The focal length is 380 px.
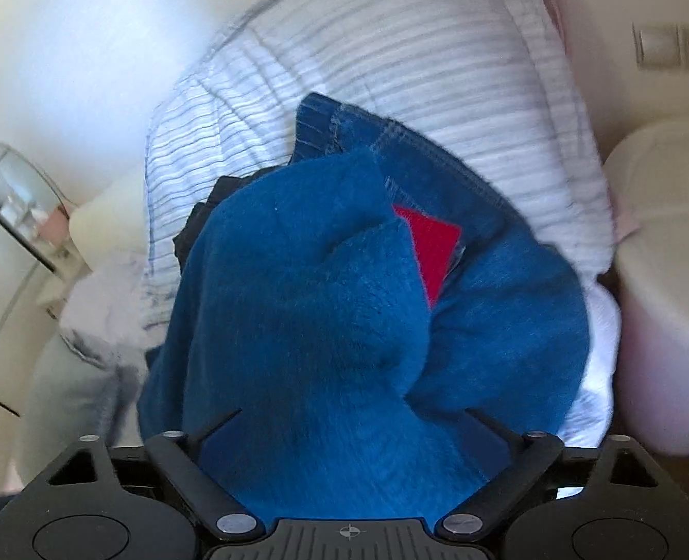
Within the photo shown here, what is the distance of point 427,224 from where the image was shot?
315 millimetres

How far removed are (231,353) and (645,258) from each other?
17.39 inches

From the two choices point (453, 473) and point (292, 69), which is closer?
point (453, 473)

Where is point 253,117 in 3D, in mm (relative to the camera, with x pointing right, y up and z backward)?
(-123, 222, -476)

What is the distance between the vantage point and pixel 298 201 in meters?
0.287

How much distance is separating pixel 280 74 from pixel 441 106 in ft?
0.702

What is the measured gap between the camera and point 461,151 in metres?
0.367

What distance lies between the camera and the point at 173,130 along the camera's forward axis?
547 millimetres

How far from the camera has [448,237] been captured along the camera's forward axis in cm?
31.5

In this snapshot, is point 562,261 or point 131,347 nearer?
point 562,261

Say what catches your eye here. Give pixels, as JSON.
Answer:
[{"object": "glass side table", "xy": [26, 195]}]

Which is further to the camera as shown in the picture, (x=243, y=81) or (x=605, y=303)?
(x=243, y=81)

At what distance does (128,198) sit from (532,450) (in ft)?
3.351

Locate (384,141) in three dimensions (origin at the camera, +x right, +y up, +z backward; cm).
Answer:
(3.8, 13.4, -35.2)

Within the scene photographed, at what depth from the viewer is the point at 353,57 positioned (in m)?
0.382

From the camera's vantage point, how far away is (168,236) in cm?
56.1

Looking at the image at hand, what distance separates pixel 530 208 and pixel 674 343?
226mm

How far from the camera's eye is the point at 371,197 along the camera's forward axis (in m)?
0.286
